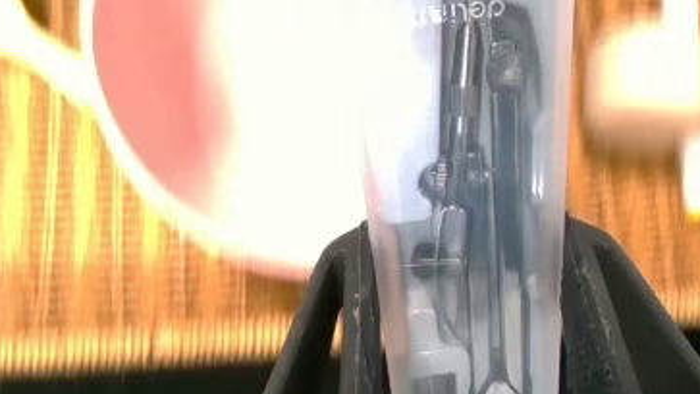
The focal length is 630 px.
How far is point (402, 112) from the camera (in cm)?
10.1
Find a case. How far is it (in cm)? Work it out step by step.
Location: (473, 114)
Opposite edges: (366, 217), (563, 225)
Span in the image = √((563 − 366)² + (225 − 217)²) = 197 px
Physical span ≈ 3.5 cm
Distance from the camera = focal length × physical span ÷ span in the image = 630 × 3.5 ÷ 197 = 11.2 cm
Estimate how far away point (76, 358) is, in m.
0.22
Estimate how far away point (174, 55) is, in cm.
24.7
